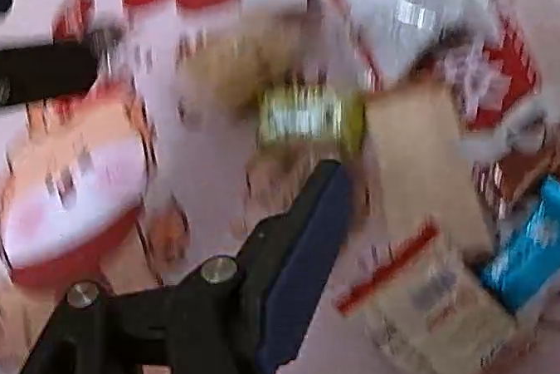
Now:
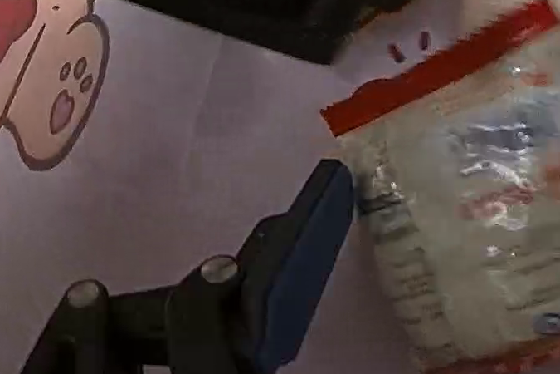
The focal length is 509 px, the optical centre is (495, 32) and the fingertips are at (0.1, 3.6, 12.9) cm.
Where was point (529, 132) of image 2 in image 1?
[444, 281]
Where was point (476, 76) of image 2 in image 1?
[409, 266]
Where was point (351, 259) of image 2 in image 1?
[382, 369]
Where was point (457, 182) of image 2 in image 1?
[420, 314]
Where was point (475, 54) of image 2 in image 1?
[405, 257]
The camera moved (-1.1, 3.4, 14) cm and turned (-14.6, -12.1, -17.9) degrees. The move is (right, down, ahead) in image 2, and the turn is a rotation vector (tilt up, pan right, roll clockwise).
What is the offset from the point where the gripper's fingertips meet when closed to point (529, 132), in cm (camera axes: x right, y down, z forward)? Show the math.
In image 1: (444, 281)
Lens distortion: too large to triangulate
Estimated depth ≈ 11.9 cm
Right of the camera = (x - centre x) · depth / focal length = (529 - 495) · 11.9 / 509 = 0.8 cm
Down from the camera = (y - centre y) · depth / focal length = (132 - 32) · 11.9 / 509 = 2.3 cm
Offset = (right, down, depth) - fingertips = (0.8, 2.3, 11.9) - (0.1, 3.6, 12.9) = (0.7, -1.3, -1.0) cm
Between the fingers? maybe
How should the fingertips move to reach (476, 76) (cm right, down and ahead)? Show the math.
In image 1: (409, 266)
Lens distortion: too large to triangulate
Estimated depth ≈ 12.5 cm
Right of the camera = (x - centre x) · depth / focal length = (476 - 495) · 12.5 / 509 = -0.5 cm
Down from the camera = (y - centre y) · depth / focal length = (76 - 32) · 12.5 / 509 = 1.1 cm
Offset = (right, down, depth) - fingertips = (-0.5, 1.1, 12.5) - (0.1, 3.6, 12.9) = (-0.6, -2.5, -0.4) cm
Between the fingers? no
